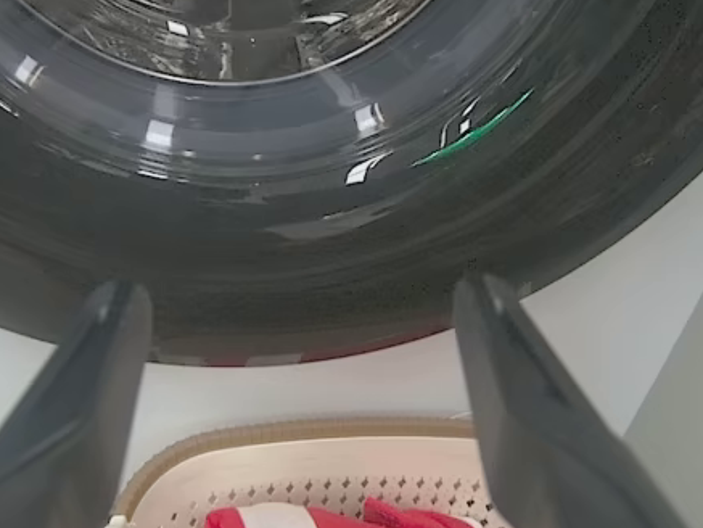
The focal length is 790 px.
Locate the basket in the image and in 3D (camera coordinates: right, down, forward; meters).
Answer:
[301,448], at (-0.031, 0.113, 0.485)

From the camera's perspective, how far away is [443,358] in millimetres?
471

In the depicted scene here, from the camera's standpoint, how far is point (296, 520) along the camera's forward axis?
0.476 m

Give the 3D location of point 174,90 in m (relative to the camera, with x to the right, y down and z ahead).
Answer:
(-0.085, -0.083, 0.372)

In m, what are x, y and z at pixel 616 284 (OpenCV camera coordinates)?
(0.144, 0.011, 0.437)

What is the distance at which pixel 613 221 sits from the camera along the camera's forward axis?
15.36 inches

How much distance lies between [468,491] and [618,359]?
0.425 feet

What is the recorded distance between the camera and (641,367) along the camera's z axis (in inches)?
19.06

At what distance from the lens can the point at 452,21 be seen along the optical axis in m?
0.372

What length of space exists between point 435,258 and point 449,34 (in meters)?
0.108

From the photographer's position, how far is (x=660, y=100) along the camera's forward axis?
1.177ft

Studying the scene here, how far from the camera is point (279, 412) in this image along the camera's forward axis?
499 millimetres

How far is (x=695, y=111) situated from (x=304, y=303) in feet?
0.656

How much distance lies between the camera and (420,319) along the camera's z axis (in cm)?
40.3

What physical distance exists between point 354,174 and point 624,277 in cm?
16.1
